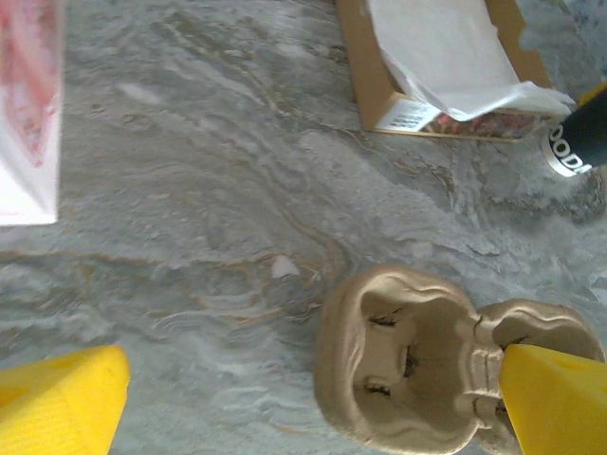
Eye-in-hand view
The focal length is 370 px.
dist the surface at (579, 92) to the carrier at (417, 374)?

Approximately 51.4 cm.

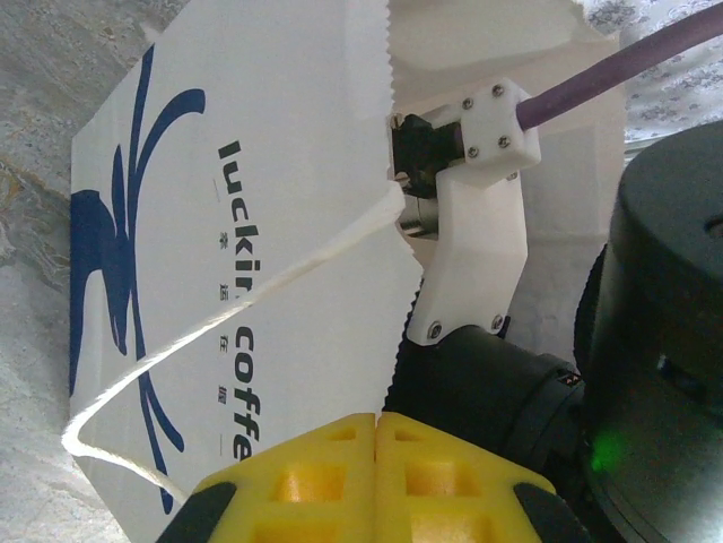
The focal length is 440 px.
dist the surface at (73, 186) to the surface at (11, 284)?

Approximately 7.2 cm.

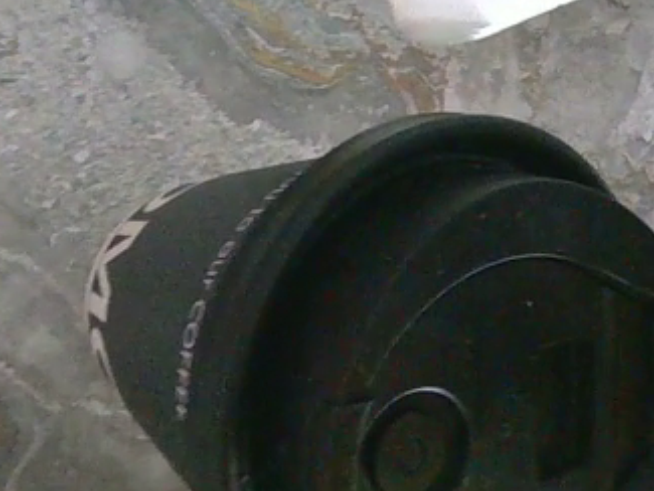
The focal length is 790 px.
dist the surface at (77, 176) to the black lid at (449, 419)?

Approximately 12.3 cm.

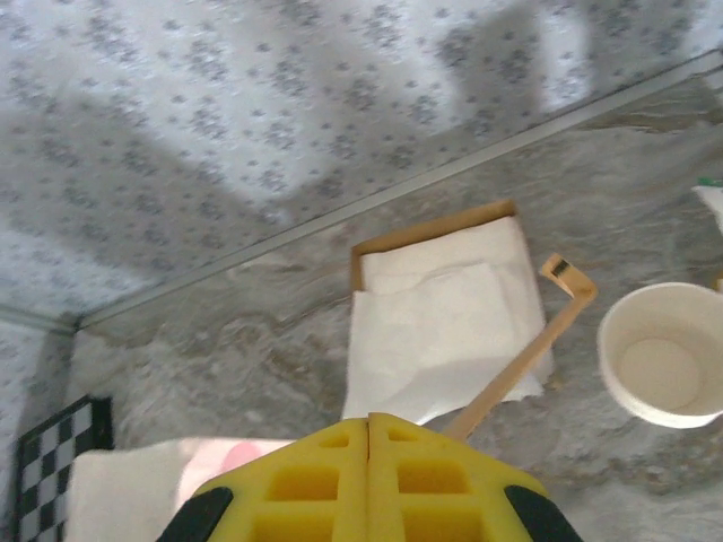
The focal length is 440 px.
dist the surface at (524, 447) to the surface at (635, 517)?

Approximately 10.8 cm.

